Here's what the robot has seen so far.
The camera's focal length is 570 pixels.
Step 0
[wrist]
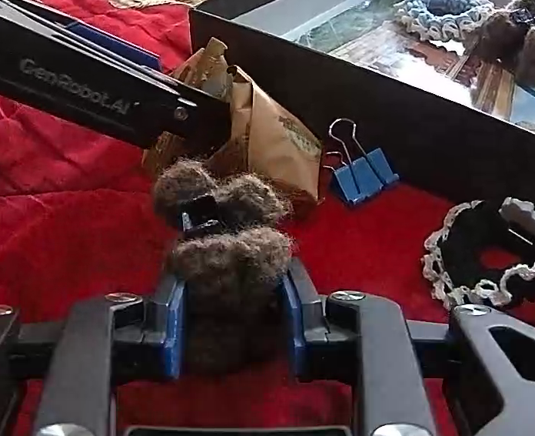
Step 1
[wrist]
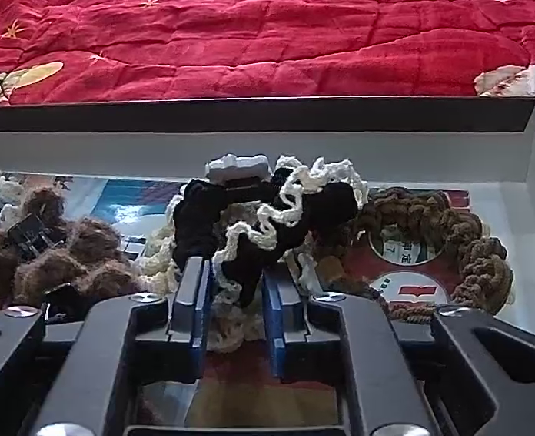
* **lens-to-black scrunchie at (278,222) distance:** 5.6 in.
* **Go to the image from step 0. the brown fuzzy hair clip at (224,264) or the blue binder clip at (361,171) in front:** The brown fuzzy hair clip.
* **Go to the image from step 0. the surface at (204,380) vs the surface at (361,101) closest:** The surface at (204,380).
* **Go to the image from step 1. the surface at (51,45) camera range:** 16.8 in.
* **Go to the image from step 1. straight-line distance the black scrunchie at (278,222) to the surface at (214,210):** 1.2 in.
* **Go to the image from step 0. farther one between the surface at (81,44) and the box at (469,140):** The box at (469,140).
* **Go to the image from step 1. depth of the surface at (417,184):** 8.9 in.
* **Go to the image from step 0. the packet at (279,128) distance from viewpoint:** 8.0 in.
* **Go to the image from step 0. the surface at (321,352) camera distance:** 3.9 in.
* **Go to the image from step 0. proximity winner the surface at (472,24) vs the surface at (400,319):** The surface at (400,319).
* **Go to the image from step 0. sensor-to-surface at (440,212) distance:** 8.6 in.
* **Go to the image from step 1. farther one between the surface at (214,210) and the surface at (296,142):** The surface at (296,142).
